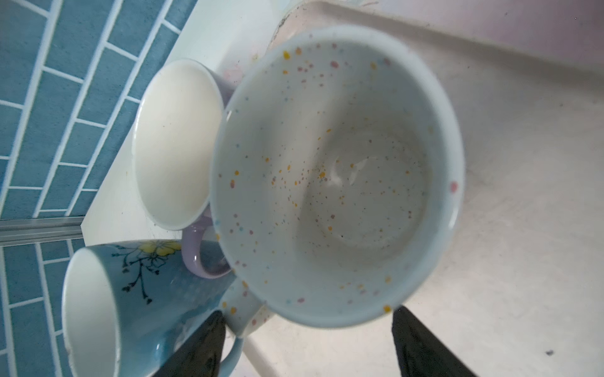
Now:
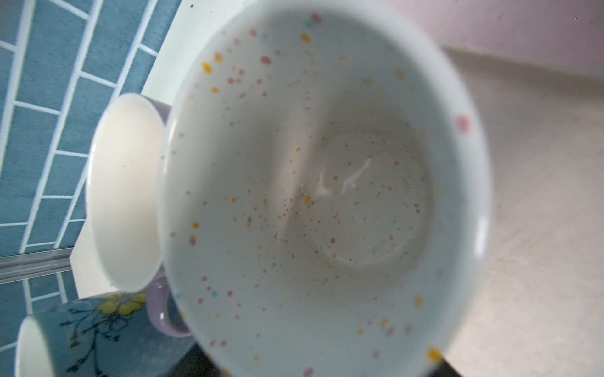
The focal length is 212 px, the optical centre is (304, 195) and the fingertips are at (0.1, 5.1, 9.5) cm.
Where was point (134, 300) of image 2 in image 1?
[168, 246]
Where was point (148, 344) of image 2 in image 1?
[182, 281]
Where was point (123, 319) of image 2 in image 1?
[160, 258]
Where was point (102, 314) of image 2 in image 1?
[143, 253]
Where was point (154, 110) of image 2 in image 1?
[209, 76]
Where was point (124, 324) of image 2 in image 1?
[162, 263]
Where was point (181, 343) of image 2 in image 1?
[207, 287]
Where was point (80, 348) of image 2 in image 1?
[130, 275]
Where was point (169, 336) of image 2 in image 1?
[198, 277]
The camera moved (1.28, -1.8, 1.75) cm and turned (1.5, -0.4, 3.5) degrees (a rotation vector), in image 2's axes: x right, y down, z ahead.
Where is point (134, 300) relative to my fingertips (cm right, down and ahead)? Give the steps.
Match in image 1: (168, 246)
Lens distortion: small, but non-square pixels can throw off triangulation
Depth by eye ≈ 12.8 cm
Right of the camera ≈ -10.3 cm
Down from the camera ≈ 5.9 cm
Offset = (right, down, depth) − fingertips = (-10.3, 5.9, 12.8) − (0.1, 5.1, 9.5) = (-10.4, 0.8, 3.3) cm
Between the fingers? no
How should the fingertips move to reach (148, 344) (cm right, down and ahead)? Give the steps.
Match in image 1: (182, 281)
Lens distortion: small
With the camera's turn undone = (182, 281) rotated by (-1.5, 0.4, -3.5) degrees = (188, 295)
Shift in y = 295 − 344 = -49 px
Pixels from centre = 295 − 195 = 100 px
Depth = (focal length × move down − pixels from centre × move ahead) ÷ shift = (212 × (-1.8) − 100 × 1.75) ÷ (-49) = (-381.6 − 175) ÷ (-49) = -556.6 ÷ (-49) = 11.4 cm
Right of the camera ≈ -8.4 cm
Down from the camera ≈ 7.5 cm
Offset = (right, down, depth) − fingertips = (-8.4, 7.5, 11.4) − (0.1, 5.1, 9.5) = (-8.5, 2.4, 1.9) cm
Between the fingers? no
